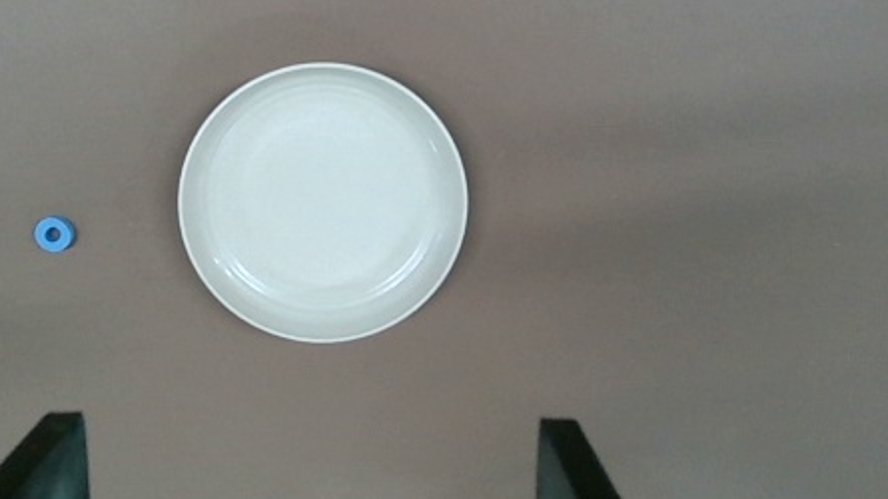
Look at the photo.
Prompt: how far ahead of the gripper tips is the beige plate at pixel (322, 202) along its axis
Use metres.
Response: Approximately 0.389m.

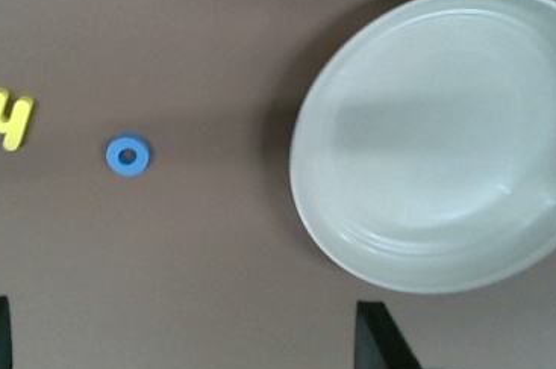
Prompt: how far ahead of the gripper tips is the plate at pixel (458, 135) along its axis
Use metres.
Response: Approximately 0.198m.

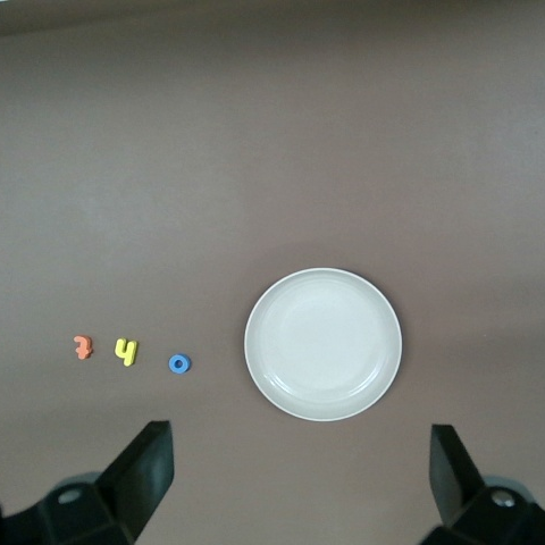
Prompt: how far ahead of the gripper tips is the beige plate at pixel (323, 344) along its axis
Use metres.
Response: Approximately 0.405m.

